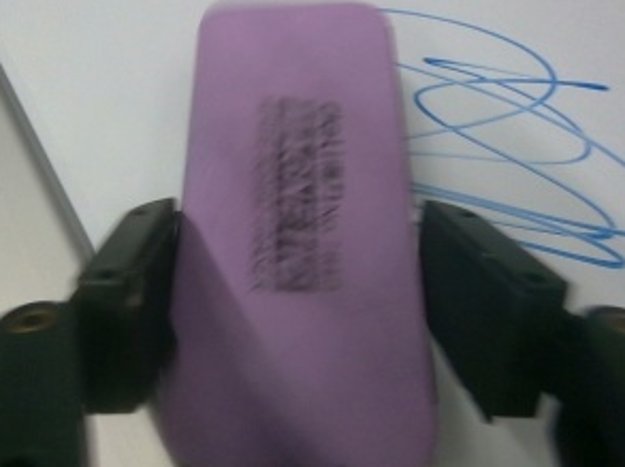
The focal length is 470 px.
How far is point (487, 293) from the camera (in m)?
0.071
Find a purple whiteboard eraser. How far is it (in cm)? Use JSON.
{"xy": [297, 387], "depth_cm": 7.9}
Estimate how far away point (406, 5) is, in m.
0.159
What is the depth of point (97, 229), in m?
0.139
